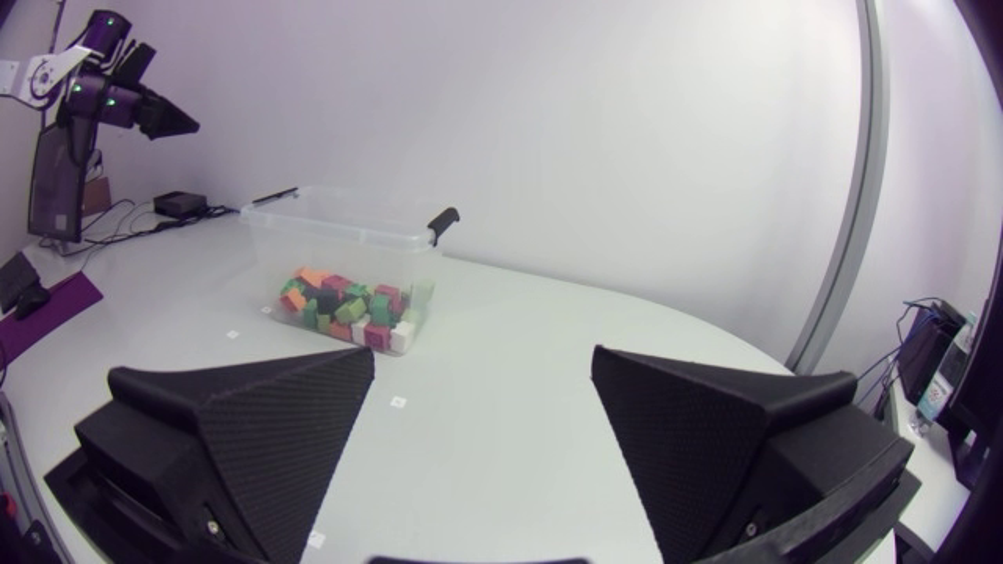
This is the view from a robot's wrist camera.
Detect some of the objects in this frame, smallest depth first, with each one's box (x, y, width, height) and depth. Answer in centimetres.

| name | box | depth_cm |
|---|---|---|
| clear plastic bin | [241, 186, 218, 168] | 40.7 |
| colored block | [370, 295, 22, 31] | 42.5 |
| colored block | [335, 298, 32, 25] | 43.6 |
| colored block | [315, 288, 25, 27] | 43.8 |
| colored block | [390, 321, 27, 33] | 44.3 |
| colored block | [364, 323, 26, 28] | 44.9 |
| colored block | [281, 288, 26, 25] | 45.1 |
| colored block | [302, 299, 16, 30] | 45.6 |
| colored block | [329, 321, 24, 21] | 46.0 |
| colored block | [411, 280, 23, 30] | 46.0 |

